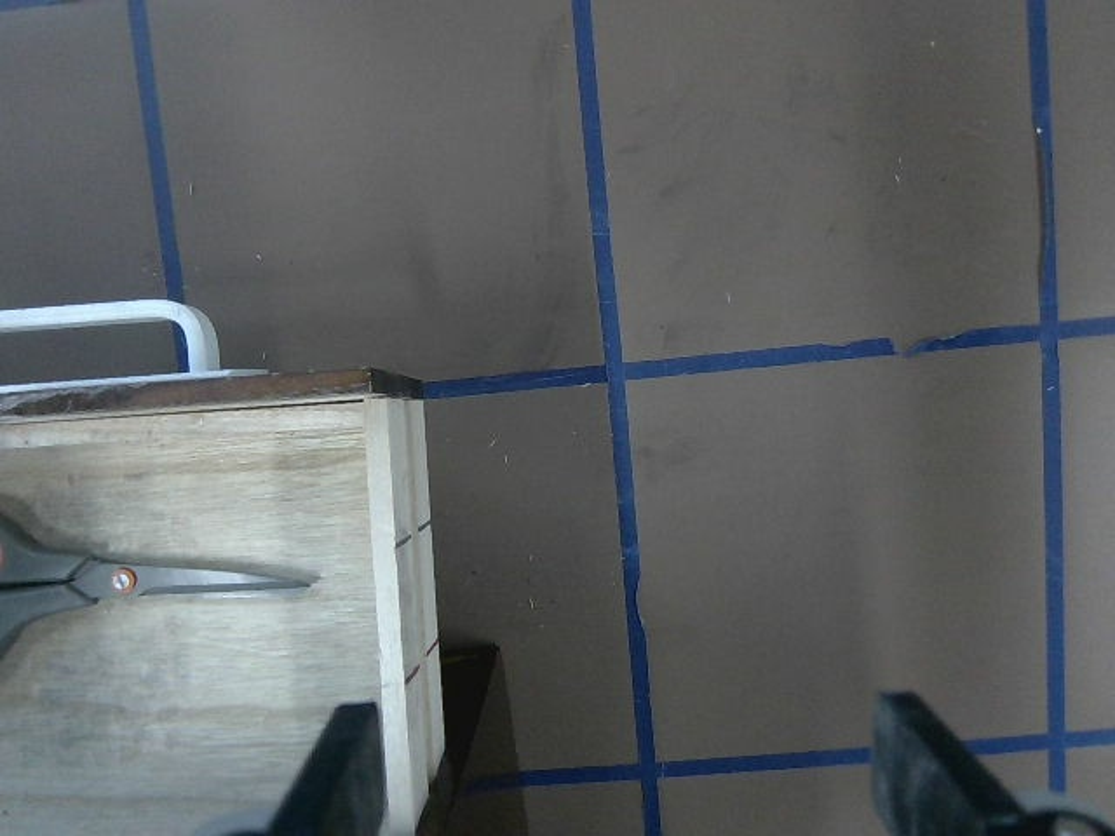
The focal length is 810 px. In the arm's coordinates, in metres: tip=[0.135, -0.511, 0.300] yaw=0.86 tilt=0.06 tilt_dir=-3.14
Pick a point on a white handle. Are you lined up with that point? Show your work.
White handle: at (202, 356)
Spot straight below the gripper: (607, 490)
Error right in the picture ≈ -0.157 m
Error up in the picture ≈ 0.077 m
Picture right, in the arm's axes = (cos(yaw), sin(yaw)) = (cos(0.86), sin(0.86)) = (0.652, 0.758)
Picture up, in the arm's axes = (-sin(yaw), cos(yaw)) = (-0.758, 0.652)
Move = error right × picture right + error up × picture up = -0.157 × (0.652, 0.758) + 0.077 × (-0.758, 0.652) = (-0.161, -0.069) m
Goal = tip + move = (0.135, -0.511) + (-0.161, -0.069) = (-0.026, -0.580) m
Length of the move = √((-0.161)² + (-0.069)²) = 0.175 m
Lined up (within 0.02 m)? 0.175 ≥ 0.02, so no
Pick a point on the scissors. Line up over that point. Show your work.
Scissors: at (44, 582)
Spot straight below the gripper: (607, 490)
Error right in the picture ≈ -0.245 m
Error up in the picture ≈ -0.019 m
Picture right, in the arm's axes = (cos(yaw), sin(yaw)) = (cos(0.86), sin(0.86)) = (0.652, 0.758)
Picture up, in the arm's axes = (-sin(yaw), cos(yaw)) = (-0.758, 0.652)
Move = error right × picture right + error up × picture up = -0.245 × (0.652, 0.758) + (-0.019) × (-0.758, 0.652) = (-0.145, -0.198) m
Goal = tip + move = (0.135, -0.511) + (-0.145, -0.198) = (-0.010, -0.709) m
Length of the move = √((-0.145)² + (-0.198)²) = 0.245 m
Lined up already (within 0.02 m)? 0.245 ≥ 0.02, so no
